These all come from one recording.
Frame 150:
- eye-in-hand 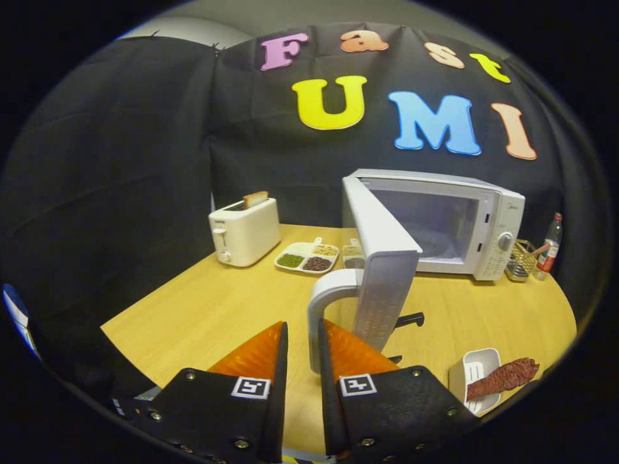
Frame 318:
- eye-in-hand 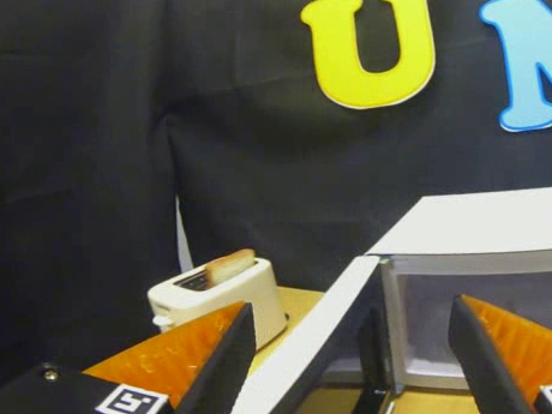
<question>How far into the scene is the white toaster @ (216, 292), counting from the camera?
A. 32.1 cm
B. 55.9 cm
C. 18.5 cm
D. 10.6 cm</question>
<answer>B</answer>
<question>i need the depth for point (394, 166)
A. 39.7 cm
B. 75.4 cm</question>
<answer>B</answer>
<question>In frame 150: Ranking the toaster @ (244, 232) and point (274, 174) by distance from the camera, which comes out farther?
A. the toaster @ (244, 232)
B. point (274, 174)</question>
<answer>B</answer>
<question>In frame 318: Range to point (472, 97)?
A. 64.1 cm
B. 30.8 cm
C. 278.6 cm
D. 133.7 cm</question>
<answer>A</answer>
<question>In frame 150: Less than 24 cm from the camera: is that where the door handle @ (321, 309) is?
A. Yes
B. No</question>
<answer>A</answer>
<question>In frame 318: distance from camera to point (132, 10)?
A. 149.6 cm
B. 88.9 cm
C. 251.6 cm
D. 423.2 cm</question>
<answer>B</answer>
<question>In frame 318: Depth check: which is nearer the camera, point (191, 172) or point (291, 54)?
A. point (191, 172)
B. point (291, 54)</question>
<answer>B</answer>
